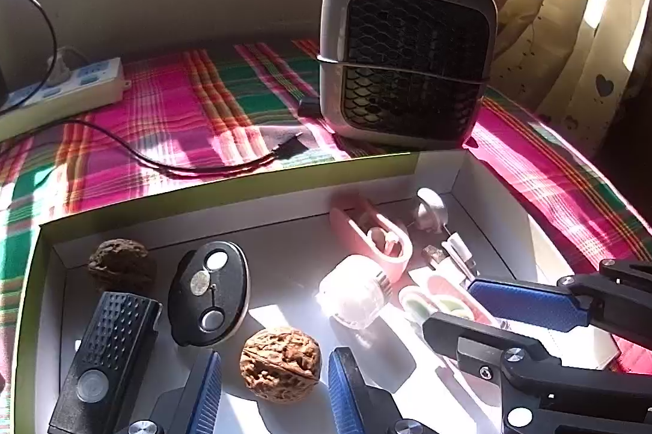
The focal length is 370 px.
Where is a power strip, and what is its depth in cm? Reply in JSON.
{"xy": [32, 108], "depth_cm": 27.8}
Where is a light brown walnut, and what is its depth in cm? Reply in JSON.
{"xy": [281, 365], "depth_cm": 12.4}
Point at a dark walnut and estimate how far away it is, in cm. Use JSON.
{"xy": [122, 265], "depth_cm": 15.0}
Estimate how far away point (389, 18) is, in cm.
17.7
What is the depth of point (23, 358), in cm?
11.3
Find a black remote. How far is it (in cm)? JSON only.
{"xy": [109, 360], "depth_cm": 12.4}
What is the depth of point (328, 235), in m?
0.193
